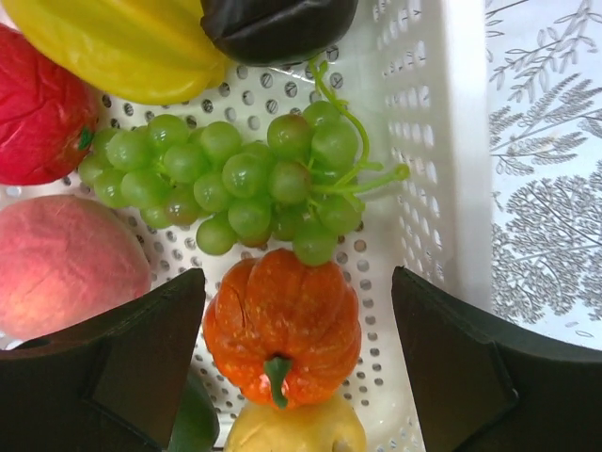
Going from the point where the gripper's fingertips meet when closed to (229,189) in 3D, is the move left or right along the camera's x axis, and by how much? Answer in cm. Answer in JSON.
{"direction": "left", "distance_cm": 2.9}

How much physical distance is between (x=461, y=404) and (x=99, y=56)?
0.165m

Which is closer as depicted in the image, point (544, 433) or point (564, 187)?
point (544, 433)

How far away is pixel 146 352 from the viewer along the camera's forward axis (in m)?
0.093

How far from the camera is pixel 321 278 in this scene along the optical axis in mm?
164

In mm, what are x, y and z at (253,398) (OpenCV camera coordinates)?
(-23, 82, 179)

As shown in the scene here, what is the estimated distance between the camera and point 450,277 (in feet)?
0.406

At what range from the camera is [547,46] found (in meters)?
0.152

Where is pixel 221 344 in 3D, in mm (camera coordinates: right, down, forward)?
(-36, 52, 169)

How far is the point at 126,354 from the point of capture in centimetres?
8.3

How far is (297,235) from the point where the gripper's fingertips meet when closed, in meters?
0.023

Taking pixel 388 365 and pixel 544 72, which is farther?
pixel 388 365

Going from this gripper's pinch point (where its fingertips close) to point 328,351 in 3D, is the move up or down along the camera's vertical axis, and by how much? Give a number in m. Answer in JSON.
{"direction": "down", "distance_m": 0.035}

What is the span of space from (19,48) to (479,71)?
6.47 inches

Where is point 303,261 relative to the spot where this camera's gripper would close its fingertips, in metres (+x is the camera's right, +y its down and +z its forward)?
(0.002, -0.005, 0.017)

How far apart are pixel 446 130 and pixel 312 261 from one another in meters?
0.083

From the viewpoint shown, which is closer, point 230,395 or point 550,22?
point 550,22

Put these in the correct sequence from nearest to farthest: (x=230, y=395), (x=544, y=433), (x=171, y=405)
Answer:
(x=544, y=433) < (x=171, y=405) < (x=230, y=395)

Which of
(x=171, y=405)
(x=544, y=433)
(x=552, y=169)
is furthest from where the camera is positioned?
(x=552, y=169)

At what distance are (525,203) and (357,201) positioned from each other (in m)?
0.085

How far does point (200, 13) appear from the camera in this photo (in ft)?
0.424

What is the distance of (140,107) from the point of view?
18.6 centimetres

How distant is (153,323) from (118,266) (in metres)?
0.091

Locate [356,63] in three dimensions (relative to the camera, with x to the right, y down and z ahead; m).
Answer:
(0.024, -0.074, 0.163)

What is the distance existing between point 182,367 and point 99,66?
0.382 ft

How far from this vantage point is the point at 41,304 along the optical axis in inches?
6.11

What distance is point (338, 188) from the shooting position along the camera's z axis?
15.9 cm
